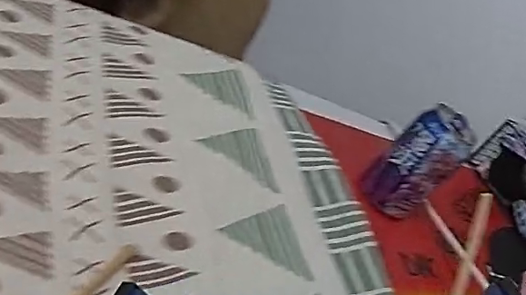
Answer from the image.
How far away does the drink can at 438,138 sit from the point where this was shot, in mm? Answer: That's 508 millimeters.
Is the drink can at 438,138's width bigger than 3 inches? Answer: nope
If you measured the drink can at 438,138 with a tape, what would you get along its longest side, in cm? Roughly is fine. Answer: Somewhere around 12 centimeters.
